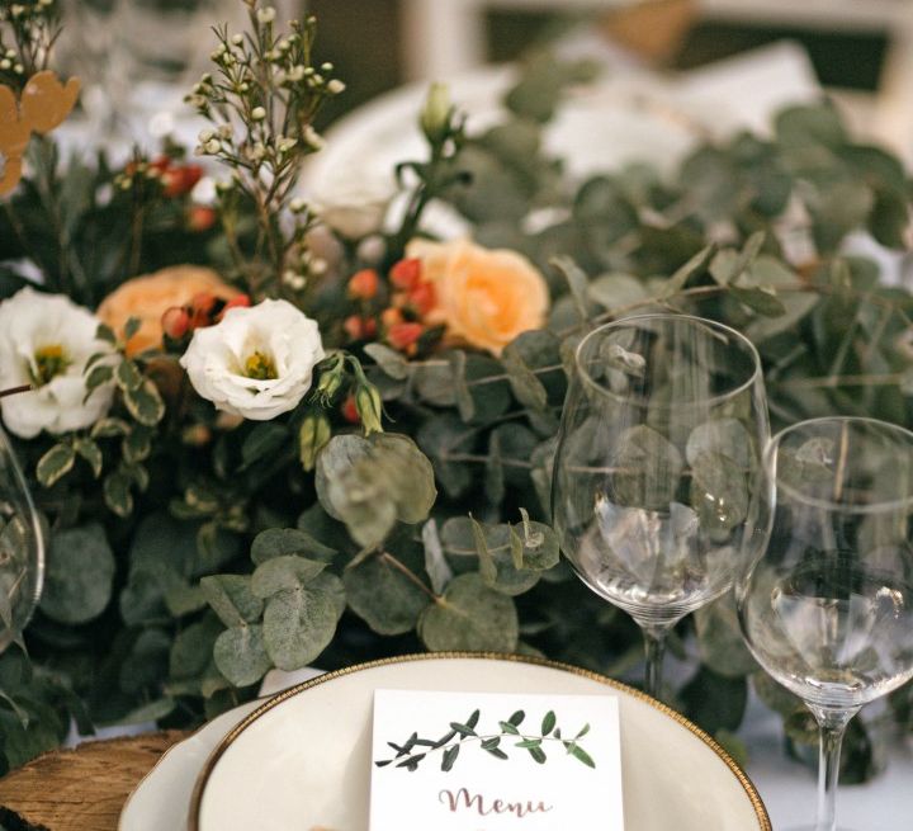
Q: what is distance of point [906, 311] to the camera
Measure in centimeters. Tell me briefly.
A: Roughly 90.8 centimeters from the viewpoint.
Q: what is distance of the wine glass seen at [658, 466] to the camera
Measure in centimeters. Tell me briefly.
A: Roughly 71.9 centimeters from the viewpoint.
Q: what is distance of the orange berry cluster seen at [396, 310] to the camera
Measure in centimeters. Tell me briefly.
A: Roughly 86.6 centimeters from the viewpoint.
